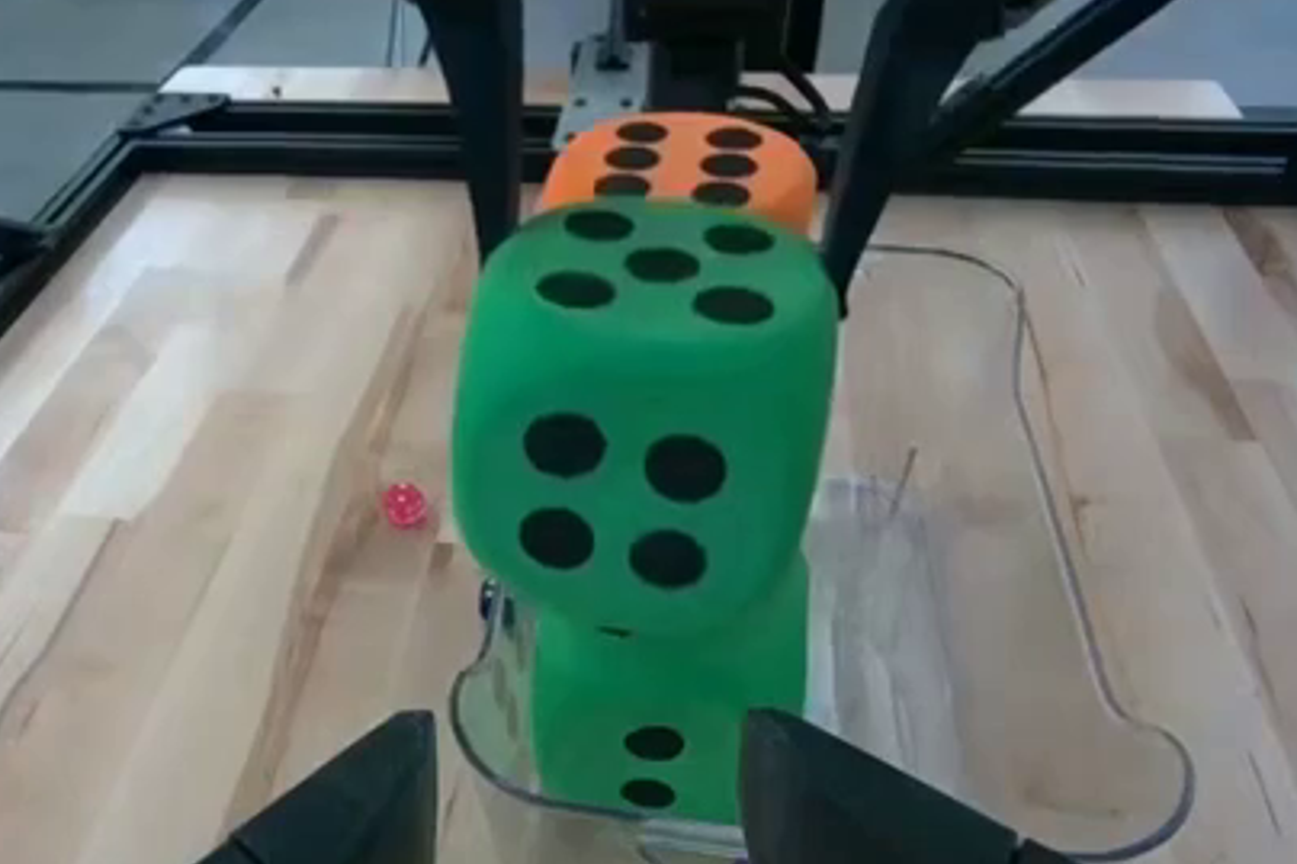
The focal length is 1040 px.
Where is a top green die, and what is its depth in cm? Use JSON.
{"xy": [643, 393], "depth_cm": 20.8}
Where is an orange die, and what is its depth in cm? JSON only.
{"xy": [717, 158], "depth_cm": 31.8}
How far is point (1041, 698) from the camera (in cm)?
37.0
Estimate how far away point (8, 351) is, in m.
0.56
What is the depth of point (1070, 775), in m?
0.35
